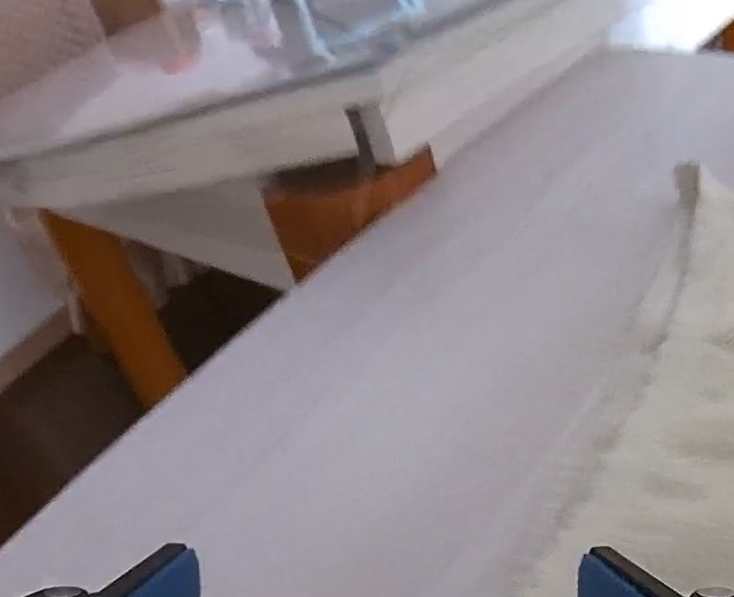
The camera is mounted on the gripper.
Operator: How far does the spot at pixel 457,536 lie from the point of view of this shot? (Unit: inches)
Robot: about 8.4 in
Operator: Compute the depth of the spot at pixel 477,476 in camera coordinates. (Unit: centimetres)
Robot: about 23.2 cm
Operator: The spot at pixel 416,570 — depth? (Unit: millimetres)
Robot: about 207 mm
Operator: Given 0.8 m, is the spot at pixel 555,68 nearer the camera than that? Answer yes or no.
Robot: yes
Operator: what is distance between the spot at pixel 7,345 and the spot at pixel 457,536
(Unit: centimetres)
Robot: about 175.8 cm
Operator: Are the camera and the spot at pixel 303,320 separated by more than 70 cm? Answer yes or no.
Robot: no
